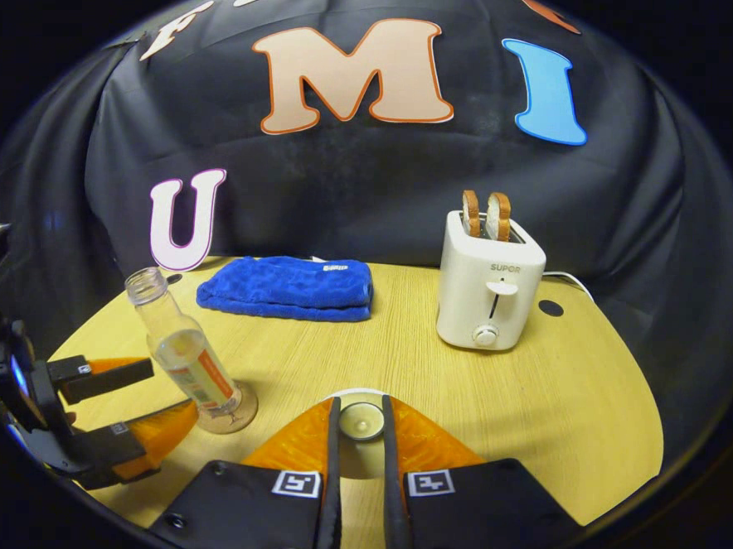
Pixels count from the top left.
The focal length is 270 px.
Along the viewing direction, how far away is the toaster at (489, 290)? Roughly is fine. 30 cm
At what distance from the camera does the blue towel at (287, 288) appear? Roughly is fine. 47 cm
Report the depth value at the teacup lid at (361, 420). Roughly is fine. 12 cm
